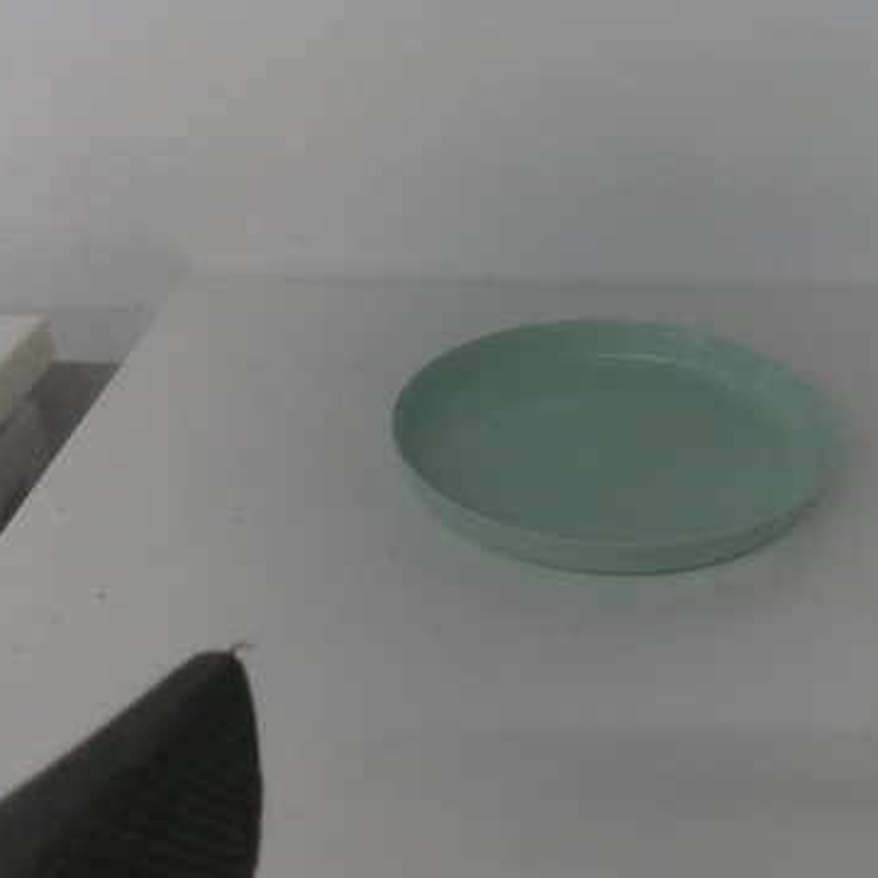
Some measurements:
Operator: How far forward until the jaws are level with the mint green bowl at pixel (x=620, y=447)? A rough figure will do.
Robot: 14 inches
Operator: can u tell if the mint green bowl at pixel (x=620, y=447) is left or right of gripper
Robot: right
